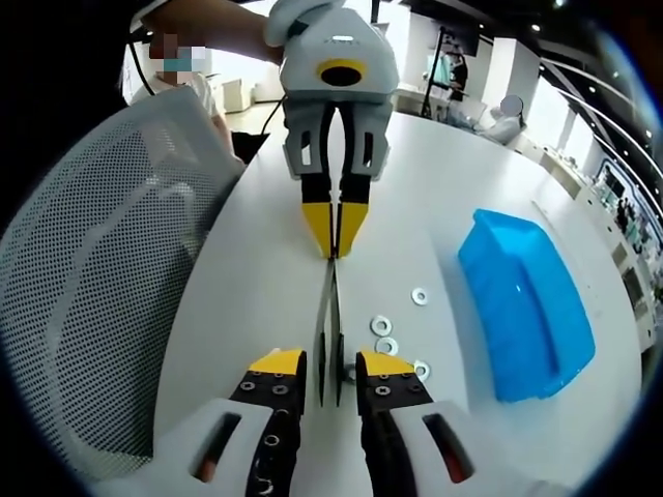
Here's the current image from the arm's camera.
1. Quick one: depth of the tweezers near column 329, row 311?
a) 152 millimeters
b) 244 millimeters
a) 152 millimeters
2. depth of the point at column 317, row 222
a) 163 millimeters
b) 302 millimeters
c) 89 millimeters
a) 163 millimeters
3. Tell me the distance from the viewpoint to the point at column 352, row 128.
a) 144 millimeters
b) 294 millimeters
a) 144 millimeters
